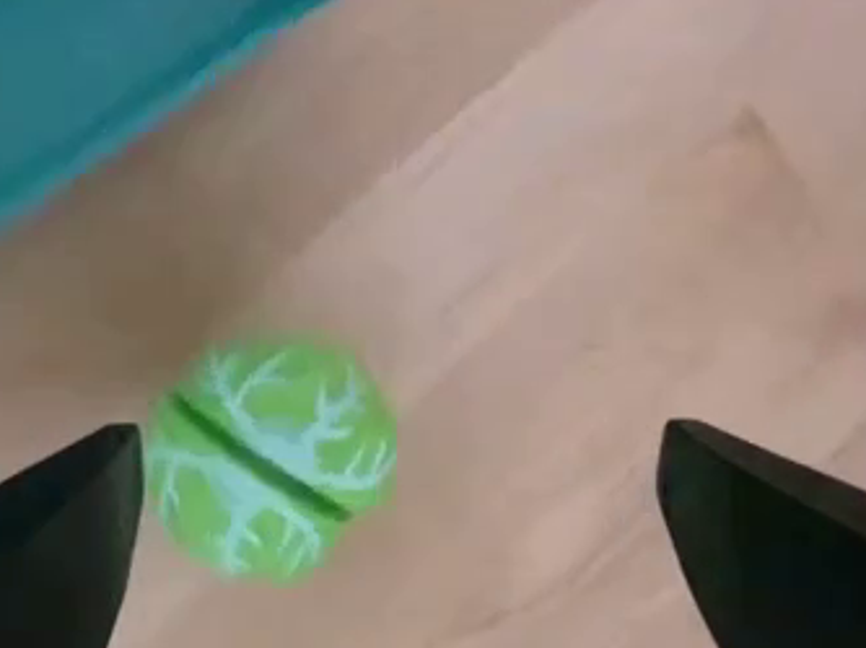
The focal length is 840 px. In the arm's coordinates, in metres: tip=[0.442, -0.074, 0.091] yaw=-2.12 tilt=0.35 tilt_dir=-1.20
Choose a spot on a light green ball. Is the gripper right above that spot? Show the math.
Light green ball: pixel (268, 457)
Where the gripper would land: (310, 385)
Error right in the image ≈ -0.008 m
Error up in the image ≈ -0.013 m
Image right, in the arm's axes = (cos(yaw), sin(yaw)) = (cos(-2.12), sin(-2.12)) = (-0.522, -0.853)
Image up, in the arm's axes = (-sin(yaw), cos(yaw)) = (0.853, -0.522)
Move = error right × image right + error up × image up = -0.008 × (-0.522, -0.853) + (-0.013) × (0.853, -0.522) = (-0.007, 0.014) m
Goal = tip + move = (0.442, -0.074) + (-0.007, 0.014) = (0.435, -0.060) m
Length of the move = √((-0.007)² + 0.014²) = 0.016 m
Lined up (within 0.02 m)? 0.016 < 0.02, so yes
